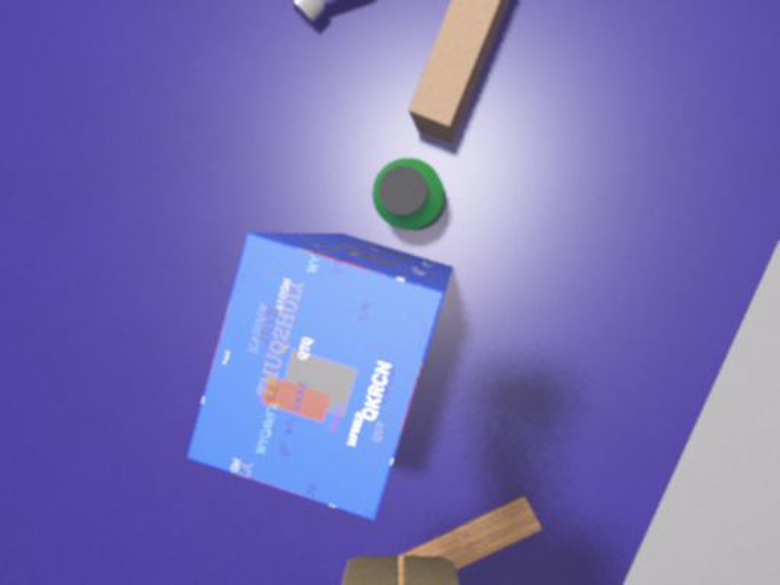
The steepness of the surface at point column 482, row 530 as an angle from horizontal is 0 deg.
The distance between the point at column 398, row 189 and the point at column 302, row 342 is 151 millimetres.
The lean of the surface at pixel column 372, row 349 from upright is 90 deg.
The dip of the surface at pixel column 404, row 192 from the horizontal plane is 0 deg.
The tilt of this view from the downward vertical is 8 deg.
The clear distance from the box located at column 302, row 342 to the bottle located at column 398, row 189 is 17 millimetres.
